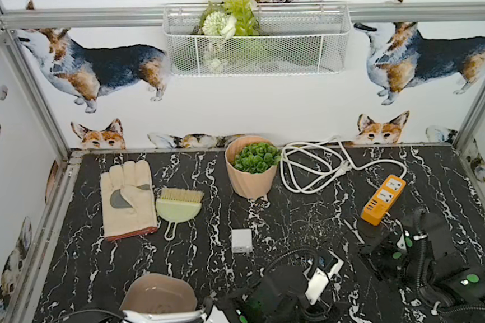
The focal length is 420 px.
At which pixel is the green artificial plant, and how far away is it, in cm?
(256, 157), 102.7 cm
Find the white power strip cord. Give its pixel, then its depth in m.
(306, 168), 1.151 m
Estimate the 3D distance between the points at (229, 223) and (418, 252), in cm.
55.0
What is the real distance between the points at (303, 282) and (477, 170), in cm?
84.3
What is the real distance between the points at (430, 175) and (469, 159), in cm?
17.6
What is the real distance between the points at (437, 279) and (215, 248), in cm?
54.5
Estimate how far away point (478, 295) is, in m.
0.567
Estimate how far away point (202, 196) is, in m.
1.127
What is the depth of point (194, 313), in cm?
57.7
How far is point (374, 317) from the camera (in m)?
0.913
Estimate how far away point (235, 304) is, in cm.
65.9
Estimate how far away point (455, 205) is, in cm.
110.8
